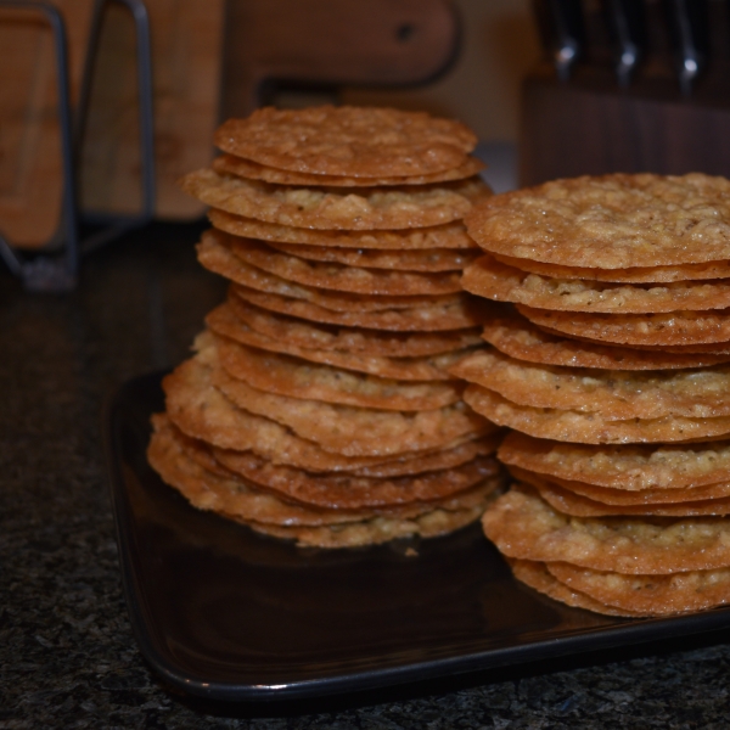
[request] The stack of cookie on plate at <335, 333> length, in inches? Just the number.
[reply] 5.2
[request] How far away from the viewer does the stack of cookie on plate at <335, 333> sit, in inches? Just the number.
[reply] 18.2
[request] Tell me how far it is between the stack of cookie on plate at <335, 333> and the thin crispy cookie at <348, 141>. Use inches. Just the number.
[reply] 2.3
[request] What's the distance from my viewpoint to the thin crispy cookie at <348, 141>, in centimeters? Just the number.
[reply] 46.3
